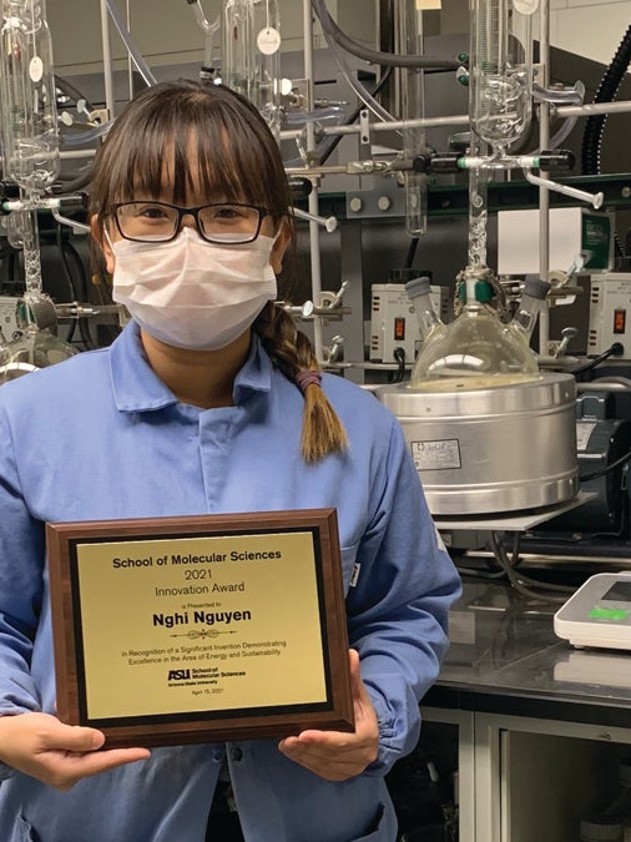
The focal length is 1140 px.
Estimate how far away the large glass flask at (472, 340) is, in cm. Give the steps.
Opposite edges: (411, 371), (538, 371)
Physical size ≈ 18.9 cm
Size in pixels = 538 - 411 = 127 px
Depth = focal length × physical size / size in pixels = 1140 × 18.9 / 127 = 169.7 cm
